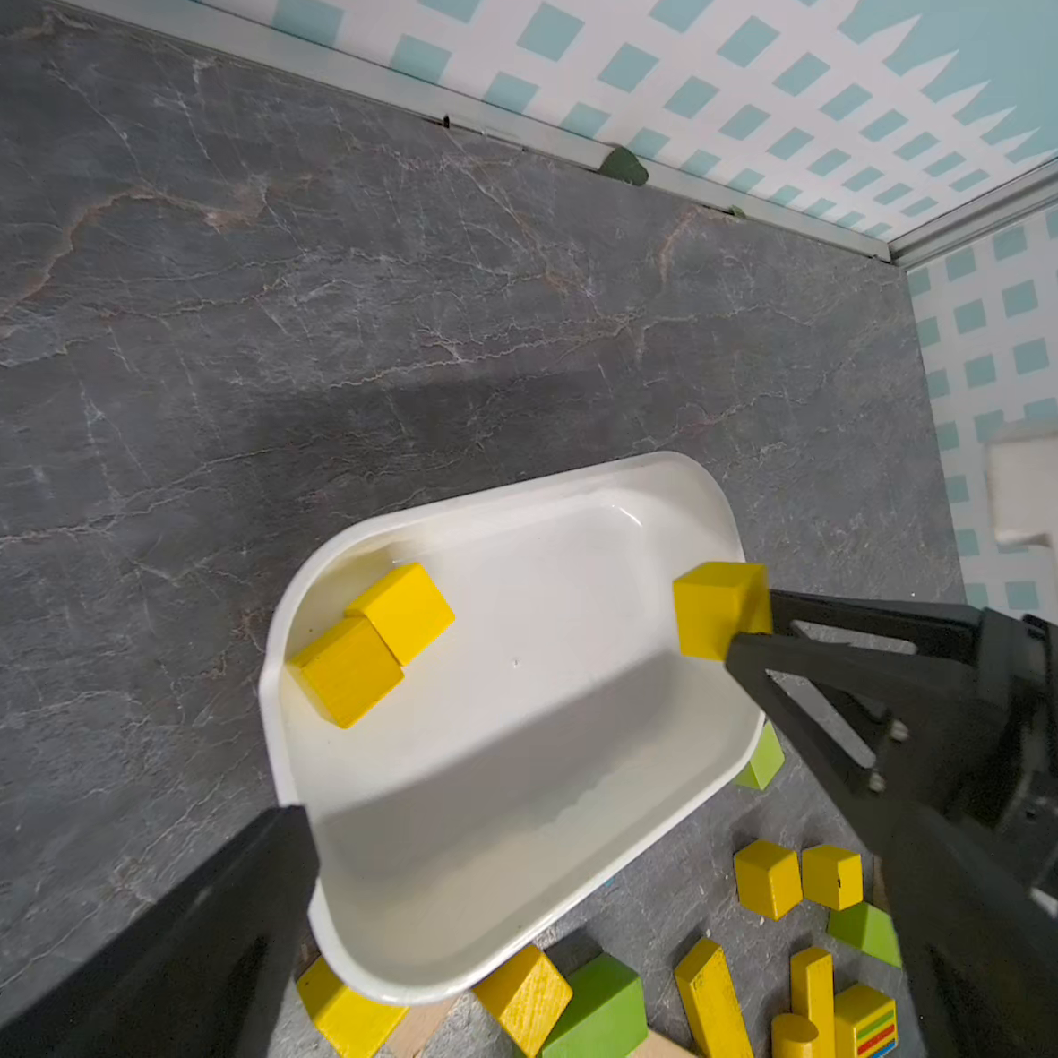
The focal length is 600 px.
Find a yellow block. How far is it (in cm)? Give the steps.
Pixel: (403, 604)
Endpoints: (377, 583), (433, 641)
Size in the image = √((433 − 377)² + (641 − 583)²) = 81 px
Real size ≈ 3.4 cm
Distance = focal length × real size ÷ size in the image = 600 × 3.4 ÷ 81 = 25.2 cm
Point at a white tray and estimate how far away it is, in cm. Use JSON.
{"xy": [546, 742], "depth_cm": 31.8}
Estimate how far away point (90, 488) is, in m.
0.220
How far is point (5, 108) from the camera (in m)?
0.220
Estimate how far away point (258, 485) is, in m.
0.254
